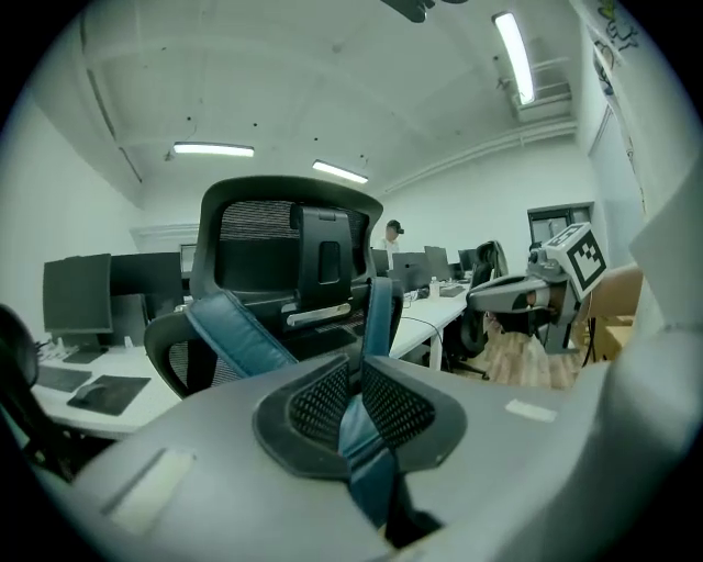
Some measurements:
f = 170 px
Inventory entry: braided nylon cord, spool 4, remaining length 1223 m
Question: pixel 473,302 or pixel 366,178 nearer to camera
Answer in a sentence.
Answer: Pixel 473,302 is closest.

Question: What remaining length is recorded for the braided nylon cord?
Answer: 1223 m

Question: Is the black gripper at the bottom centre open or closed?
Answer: Closed, or nearly so

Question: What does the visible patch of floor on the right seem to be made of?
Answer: Wood or wood-look planks

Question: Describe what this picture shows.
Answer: A fisheye view from a gripper holding a blue strap in front of a black office chair, with white desks, monitors and a person in a white top in the room behind.

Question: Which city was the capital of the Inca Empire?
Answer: Cusco was the capital of the Inca Empire.

